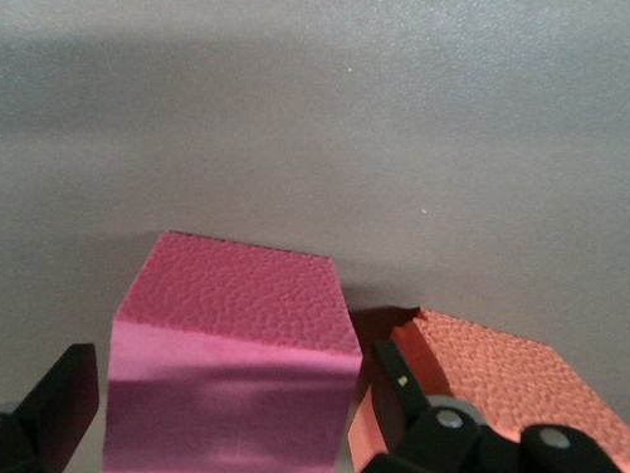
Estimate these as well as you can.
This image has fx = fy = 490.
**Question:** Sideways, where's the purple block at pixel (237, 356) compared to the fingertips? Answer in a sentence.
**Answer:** The arm's lateral step to align the jaws with the purple block at pixel (237, 356) is 0.3 cm to the right.

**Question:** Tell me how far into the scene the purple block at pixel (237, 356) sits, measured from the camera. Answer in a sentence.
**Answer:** The range from the camera to the purple block at pixel (237, 356) is 11.5 cm.

